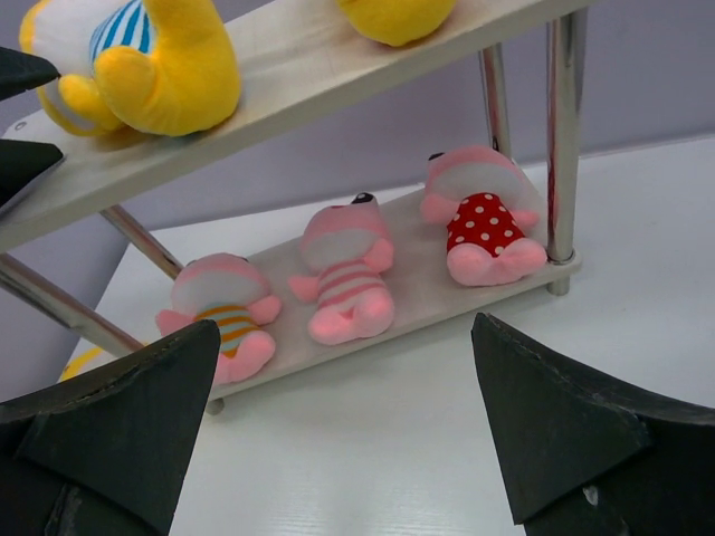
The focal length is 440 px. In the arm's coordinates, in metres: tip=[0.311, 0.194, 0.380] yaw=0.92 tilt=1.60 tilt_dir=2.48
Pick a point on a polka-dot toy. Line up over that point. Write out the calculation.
Polka-dot toy: pixel (484, 219)
Spot straight below the gripper: below the image
Gap right in the image ~ 0.064 m
Gap up in the image ~ 0.252 m
Image right, in the arm's axes = (cos(yaw), sin(yaw)) = (cos(0.92), sin(0.92)) = (0.606, 0.796)
Image up, in the arm's axes = (-sin(yaw), cos(yaw)) = (-0.796, 0.606)
Move = gap right * image right + gap up * image up = 0.064 * (0.606, 0.796) + 0.252 * (-0.796, 0.606) = (-0.162, 0.204) m
Goal = tip + move = (0.311, 0.194) + (-0.162, 0.204) = (0.149, 0.398) m
Distance to move = sqrt((-0.162)**2 + 0.204**2) = 0.260 m
Already lined up (within 0.02 m)? 0.260 >= 0.02, so no
